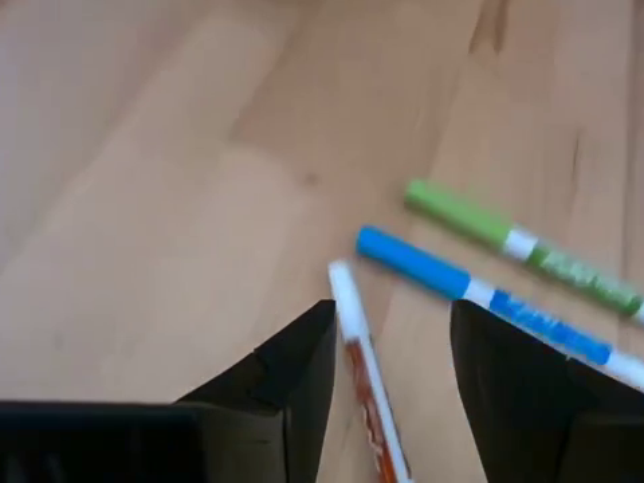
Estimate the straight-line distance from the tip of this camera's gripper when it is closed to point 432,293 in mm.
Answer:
73

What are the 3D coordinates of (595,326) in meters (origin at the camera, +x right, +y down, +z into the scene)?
(0.113, 0.035, 0.173)

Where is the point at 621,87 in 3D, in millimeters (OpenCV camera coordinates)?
(175, -89, 243)

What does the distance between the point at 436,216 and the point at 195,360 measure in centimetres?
11.4

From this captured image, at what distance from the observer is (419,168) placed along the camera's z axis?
0.20 metres

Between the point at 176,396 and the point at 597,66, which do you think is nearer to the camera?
the point at 176,396

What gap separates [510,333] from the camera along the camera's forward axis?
0.269 feet

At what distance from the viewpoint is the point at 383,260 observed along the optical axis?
0.17 meters

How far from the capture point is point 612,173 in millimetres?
213

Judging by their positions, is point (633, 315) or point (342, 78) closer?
point (633, 315)

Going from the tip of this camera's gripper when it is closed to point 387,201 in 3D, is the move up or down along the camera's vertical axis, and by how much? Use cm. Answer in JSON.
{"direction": "up", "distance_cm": 3.8}

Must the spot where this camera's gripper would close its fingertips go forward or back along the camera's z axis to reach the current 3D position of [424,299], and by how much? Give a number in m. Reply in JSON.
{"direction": "forward", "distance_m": 0.065}

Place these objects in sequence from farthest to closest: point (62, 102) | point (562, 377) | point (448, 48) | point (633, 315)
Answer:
point (448, 48) → point (62, 102) → point (633, 315) → point (562, 377)

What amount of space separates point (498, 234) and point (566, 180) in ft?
0.20

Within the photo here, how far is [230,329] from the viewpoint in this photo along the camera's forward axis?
6.50 inches

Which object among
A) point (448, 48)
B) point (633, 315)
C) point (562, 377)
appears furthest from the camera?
point (448, 48)

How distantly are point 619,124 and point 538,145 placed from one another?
0.183ft

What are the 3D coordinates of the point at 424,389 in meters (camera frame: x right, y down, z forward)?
(0.038, 0.055, 0.158)

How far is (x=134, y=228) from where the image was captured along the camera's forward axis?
0.598 feet

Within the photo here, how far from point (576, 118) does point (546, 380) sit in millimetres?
214

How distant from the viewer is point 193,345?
161mm

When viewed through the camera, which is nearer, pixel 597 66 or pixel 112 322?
pixel 112 322

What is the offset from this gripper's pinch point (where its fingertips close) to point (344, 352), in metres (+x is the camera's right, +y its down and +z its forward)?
(-0.007, 0.021, 0.054)

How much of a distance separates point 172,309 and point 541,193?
0.17 metres

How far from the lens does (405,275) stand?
174mm

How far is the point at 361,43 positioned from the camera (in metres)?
0.24

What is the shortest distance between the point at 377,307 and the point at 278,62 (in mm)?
142
